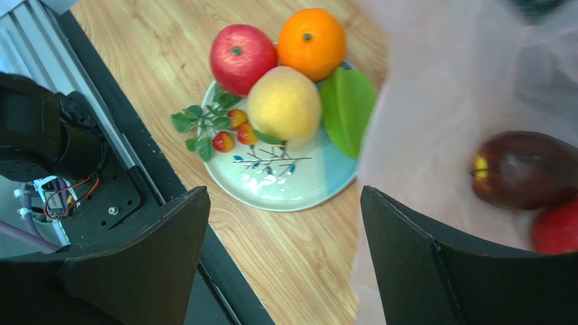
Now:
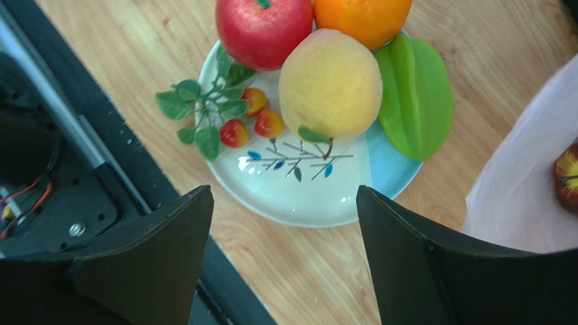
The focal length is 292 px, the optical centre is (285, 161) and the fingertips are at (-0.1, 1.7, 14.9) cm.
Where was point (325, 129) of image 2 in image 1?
[274, 133]
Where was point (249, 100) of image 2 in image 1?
[234, 118]
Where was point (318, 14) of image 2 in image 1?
[279, 56]
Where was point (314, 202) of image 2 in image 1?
[281, 192]
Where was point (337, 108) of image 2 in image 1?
[280, 118]
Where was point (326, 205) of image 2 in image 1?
[289, 194]
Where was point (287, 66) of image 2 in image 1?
[251, 91]
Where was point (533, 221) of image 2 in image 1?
[452, 207]
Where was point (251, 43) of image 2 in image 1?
[230, 78]
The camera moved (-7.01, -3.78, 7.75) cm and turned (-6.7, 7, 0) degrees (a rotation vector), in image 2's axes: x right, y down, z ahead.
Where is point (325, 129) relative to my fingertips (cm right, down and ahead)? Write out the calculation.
Same point in image 1: (274, 133)
Lens distortion: small
Without the rotation = (274, 133) rotated by (6.7, -7, 0) degrees = (237, 97)
Shift in x = 237 - 325 = -88 px
Pixels from centre = 237 - 285 = -48 px
Depth = (focal length · move right - pixels from centre · move ahead) / shift = (292 · (-7.01) - (-48) · 7.75) / (-88) = (-2046.92 - (-372)) / (-88) = -1674.92 / (-88) = 19.0 cm
Right of the camera = (x - centre x) · depth / focal length = (325 - 285) · 19.0 / 292 = 2.6 cm
Down from the camera = (y - centre y) · depth / focal length = (129 - 161) · 19.0 / 292 = -2.1 cm
Offset = (right, down, depth) - fingertips = (2.6, -2.1, 19.0) - (-0.1, 1.7, 14.9) = (2.7, -3.8, 4.1) cm
Between the fingers? no
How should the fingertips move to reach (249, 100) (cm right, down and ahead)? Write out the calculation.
Same point in image 1: (234, 118)
Lens distortion: small
Without the rotation = (234, 118) rotated by (6.7, -7, 0) degrees = (194, 80)
Shift in x = 194 - 249 = -55 px
Pixels from centre = 194 - 285 = -91 px
Depth = (focal length · move right - pixels from centre · move ahead) / shift = (292 · (-7.01) - (-91) · 7.75) / (-55) = (-2046.92 - (-705.25)) / (-55) = -1341.67 / (-55) = 24.4 cm
Right of the camera = (x - centre x) · depth / focal length = (249 - 285) · 24.4 / 292 = -3.0 cm
Down from the camera = (y - centre y) · depth / focal length = (100 - 161) · 24.4 / 292 = -5.1 cm
Offset = (right, down, depth) - fingertips = (-3.0, -5.1, 24.4) - (-0.1, 1.7, 14.9) = (-2.9, -6.8, 9.5) cm
Between the fingers? no
